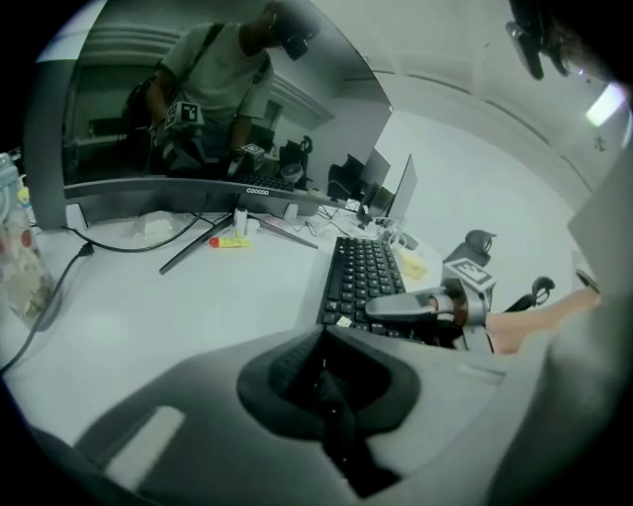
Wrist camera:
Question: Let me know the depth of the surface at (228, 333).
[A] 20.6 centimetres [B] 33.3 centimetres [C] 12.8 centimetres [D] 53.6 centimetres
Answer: C

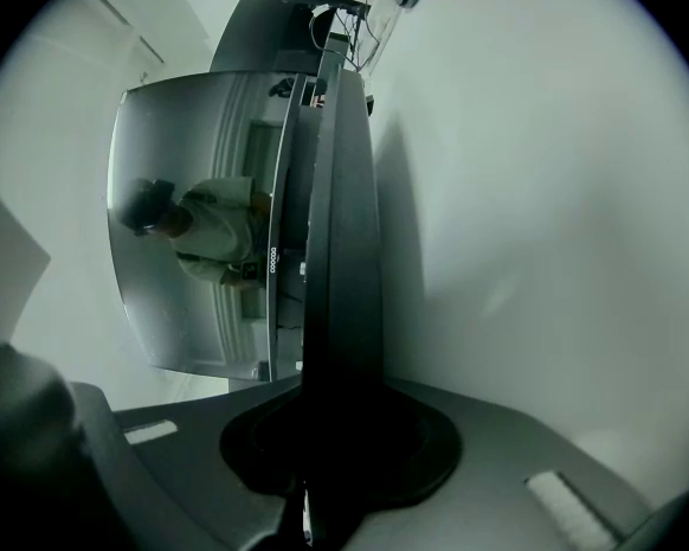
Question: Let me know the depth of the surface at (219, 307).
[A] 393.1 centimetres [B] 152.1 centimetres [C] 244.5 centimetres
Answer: C

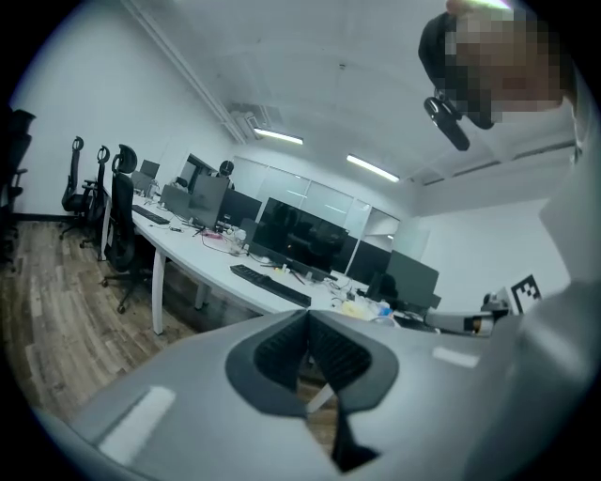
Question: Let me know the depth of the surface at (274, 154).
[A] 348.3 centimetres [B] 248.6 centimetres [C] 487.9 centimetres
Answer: A

